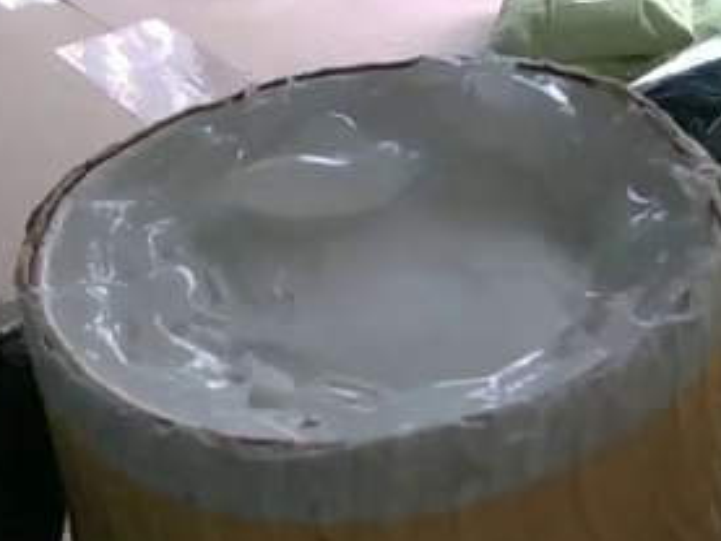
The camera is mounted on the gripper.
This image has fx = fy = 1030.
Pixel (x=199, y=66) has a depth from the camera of 48.1 cm.
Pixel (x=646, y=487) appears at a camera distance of 6.6 cm.
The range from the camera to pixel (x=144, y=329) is 7.2 cm.
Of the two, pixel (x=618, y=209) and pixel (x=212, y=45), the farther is pixel (x=212, y=45).
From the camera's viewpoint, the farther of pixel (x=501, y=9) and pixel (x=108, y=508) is pixel (x=501, y=9).
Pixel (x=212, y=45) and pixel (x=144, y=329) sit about 44.7 cm from each other.
